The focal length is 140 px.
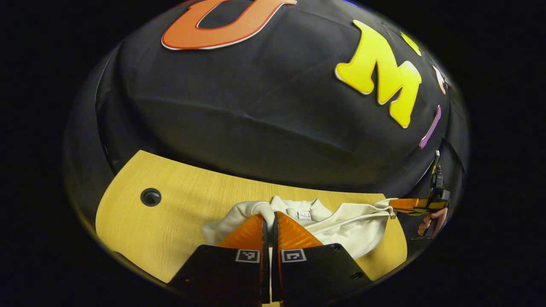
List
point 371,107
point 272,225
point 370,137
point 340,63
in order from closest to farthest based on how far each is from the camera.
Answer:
point 272,225
point 340,63
point 371,107
point 370,137

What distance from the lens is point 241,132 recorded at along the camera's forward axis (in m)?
0.266

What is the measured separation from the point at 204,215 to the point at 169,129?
23.1 cm

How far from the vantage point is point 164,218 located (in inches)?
6.65

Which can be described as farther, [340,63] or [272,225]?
[340,63]

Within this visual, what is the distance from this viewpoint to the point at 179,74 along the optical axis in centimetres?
17.0

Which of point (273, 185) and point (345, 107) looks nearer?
point (345, 107)

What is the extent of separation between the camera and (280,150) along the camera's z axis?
0.986 feet

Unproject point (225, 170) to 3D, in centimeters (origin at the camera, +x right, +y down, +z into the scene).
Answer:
(-11.7, 3.8, 33.1)

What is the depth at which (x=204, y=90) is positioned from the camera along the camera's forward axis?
0.203 metres

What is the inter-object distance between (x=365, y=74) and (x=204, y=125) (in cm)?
35.8

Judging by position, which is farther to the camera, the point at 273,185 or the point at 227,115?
the point at 273,185

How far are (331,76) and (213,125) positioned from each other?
0.842 feet

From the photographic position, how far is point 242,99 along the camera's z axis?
0.732 ft

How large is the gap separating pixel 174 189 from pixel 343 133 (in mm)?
401

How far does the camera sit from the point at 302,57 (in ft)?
0.566

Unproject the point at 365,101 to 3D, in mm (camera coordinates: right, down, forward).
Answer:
(204, -139, 223)

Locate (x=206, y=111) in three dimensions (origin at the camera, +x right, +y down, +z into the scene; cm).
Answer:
(-12.7, -10.0, 23.1)

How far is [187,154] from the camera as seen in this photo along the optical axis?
11.63 inches

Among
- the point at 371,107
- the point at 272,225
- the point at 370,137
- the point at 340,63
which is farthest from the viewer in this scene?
the point at 370,137

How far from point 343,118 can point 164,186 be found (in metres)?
0.424

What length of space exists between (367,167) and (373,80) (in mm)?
306

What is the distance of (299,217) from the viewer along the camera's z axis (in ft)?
0.915
